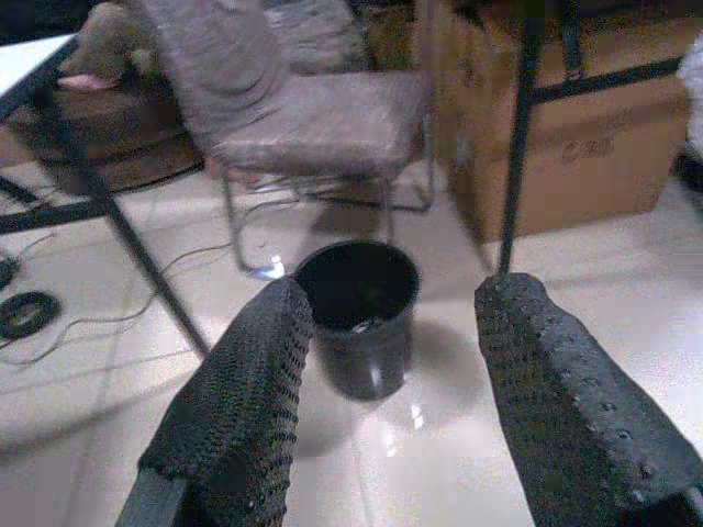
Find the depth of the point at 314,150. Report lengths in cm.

approximately 87.5 centimeters

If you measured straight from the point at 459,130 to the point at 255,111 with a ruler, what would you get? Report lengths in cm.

approximately 52.4 centimeters

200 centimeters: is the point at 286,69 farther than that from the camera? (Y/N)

N

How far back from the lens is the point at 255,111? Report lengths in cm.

approximately 101.9 centimeters

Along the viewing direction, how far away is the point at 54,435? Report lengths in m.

approximately 0.952 meters

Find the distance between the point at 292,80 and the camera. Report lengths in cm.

approximately 113.6 centimeters

